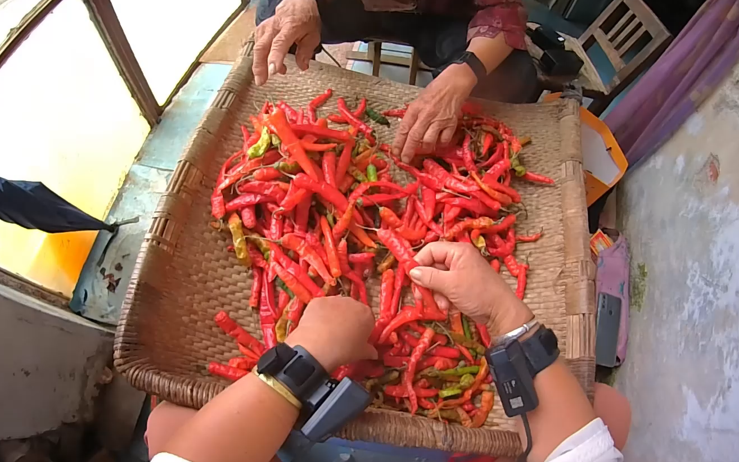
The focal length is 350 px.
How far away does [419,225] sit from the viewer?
48.5 cm

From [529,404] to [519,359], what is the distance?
0.149 ft

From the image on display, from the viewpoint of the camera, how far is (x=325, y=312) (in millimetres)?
340

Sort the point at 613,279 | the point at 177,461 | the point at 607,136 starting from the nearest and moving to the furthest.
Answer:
the point at 177,461
the point at 613,279
the point at 607,136

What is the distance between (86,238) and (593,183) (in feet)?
4.148

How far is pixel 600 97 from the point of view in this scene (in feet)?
2.612

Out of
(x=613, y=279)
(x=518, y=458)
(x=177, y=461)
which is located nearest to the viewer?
(x=177, y=461)

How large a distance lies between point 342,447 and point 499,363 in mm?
536

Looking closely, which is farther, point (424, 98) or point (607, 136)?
point (607, 136)

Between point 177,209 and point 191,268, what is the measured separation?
0.077 m

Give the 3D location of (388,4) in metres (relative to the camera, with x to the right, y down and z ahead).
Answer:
(0.048, -0.504, 0.649)

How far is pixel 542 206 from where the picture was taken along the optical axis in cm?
52.1

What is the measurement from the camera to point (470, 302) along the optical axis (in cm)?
31.5

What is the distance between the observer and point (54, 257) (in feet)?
1.883

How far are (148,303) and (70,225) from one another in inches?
20.68

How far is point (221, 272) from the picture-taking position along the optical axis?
16.87 inches

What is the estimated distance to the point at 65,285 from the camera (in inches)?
24.40

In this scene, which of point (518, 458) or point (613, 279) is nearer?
point (518, 458)

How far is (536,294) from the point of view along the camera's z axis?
461mm

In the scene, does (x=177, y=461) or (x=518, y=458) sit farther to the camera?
(x=518, y=458)

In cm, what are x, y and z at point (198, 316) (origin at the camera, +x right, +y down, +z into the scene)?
(-21.1, 10.4, 38.3)

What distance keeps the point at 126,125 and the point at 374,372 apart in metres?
0.979

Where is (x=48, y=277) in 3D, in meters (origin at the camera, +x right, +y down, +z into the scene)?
(-0.774, 0.093, 0.559)
